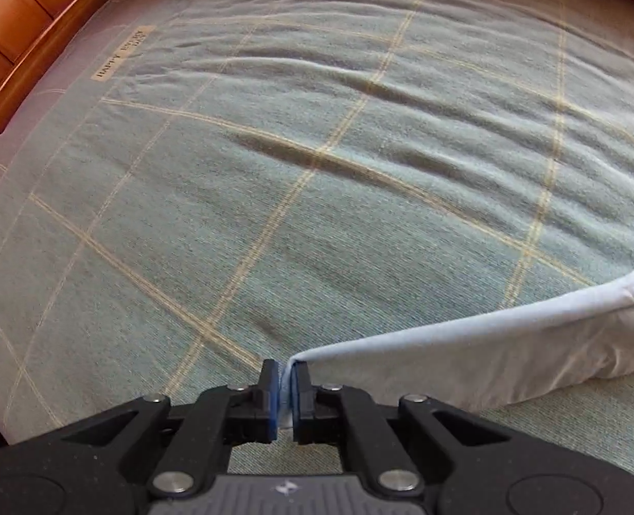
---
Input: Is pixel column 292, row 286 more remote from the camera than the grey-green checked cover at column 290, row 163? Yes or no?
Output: No
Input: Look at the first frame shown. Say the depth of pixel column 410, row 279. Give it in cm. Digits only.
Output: 23.0
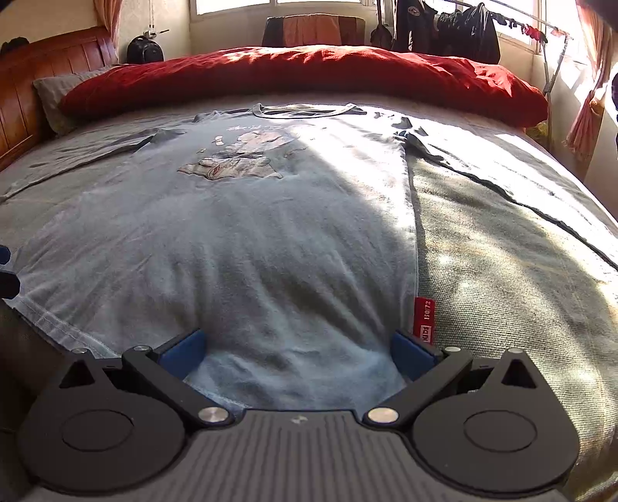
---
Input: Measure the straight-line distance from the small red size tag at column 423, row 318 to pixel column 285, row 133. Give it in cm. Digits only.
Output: 30.3
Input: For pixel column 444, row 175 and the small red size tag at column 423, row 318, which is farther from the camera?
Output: pixel column 444, row 175
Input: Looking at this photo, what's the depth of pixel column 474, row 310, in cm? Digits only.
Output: 14.9
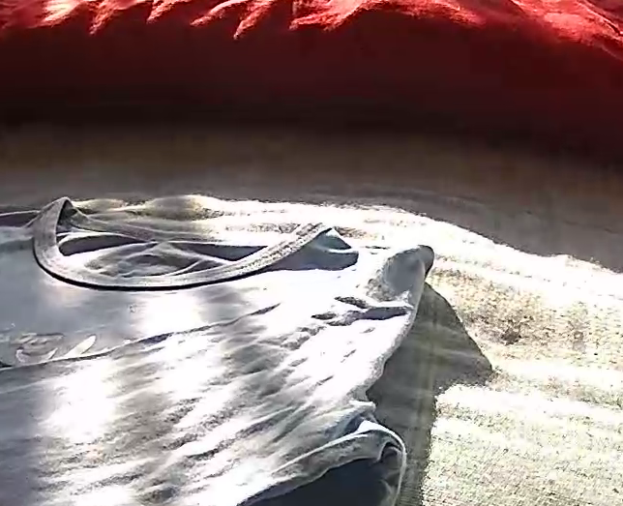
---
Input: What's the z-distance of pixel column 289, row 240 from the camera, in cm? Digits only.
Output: 41.3
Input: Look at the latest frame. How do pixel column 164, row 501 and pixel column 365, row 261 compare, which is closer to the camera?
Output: pixel column 164, row 501
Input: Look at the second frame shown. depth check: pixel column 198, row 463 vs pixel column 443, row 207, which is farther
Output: pixel column 443, row 207
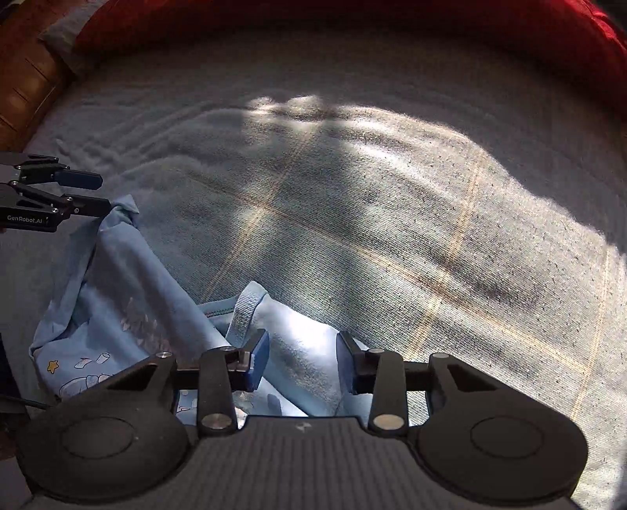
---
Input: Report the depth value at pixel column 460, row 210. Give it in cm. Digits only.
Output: 20.0
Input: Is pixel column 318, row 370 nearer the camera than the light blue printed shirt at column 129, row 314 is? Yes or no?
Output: Yes
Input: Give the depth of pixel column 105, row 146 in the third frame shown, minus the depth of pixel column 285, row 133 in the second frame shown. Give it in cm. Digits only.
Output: 28.7
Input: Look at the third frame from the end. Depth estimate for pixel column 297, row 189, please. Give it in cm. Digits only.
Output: 23.6
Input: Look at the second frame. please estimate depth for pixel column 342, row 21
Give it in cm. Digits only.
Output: 131.5
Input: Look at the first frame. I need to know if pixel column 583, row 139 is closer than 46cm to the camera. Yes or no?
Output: Yes
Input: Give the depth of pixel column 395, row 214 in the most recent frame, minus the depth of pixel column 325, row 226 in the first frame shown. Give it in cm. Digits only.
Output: -4.4
